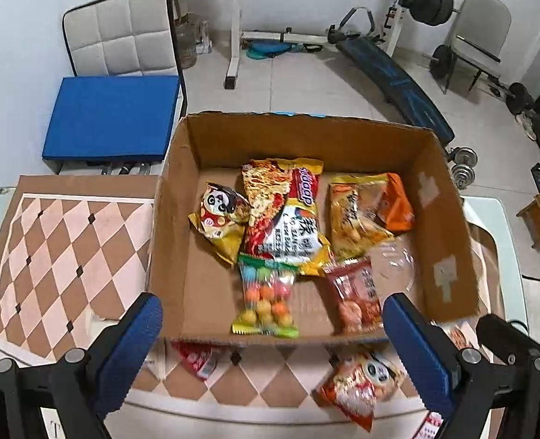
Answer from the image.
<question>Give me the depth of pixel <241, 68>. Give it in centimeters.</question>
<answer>The distance from the camera to pixel <241, 68> comes out to 161.9 centimetres.</answer>
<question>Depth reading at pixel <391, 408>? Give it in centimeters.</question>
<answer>Along the camera's viewing axis, pixel <391, 408> is 28.2 centimetres out.</answer>
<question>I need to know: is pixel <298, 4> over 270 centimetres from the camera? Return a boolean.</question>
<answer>false</answer>
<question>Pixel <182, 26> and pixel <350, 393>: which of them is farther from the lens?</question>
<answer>Out of pixel <182, 26> and pixel <350, 393>, the one further from the camera is pixel <182, 26>.</answer>
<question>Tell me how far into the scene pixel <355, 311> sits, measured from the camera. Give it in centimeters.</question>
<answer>The range from the camera to pixel <355, 311> is 31.0 centimetres.</answer>
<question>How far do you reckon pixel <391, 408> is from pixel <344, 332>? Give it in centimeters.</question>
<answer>In the real scene, pixel <391, 408> and pixel <344, 332> are separated by 12.7 centimetres, point to point.</answer>
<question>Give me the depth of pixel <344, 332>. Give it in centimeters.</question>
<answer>The distance from the camera to pixel <344, 332> comes out to 31.3 centimetres.</answer>
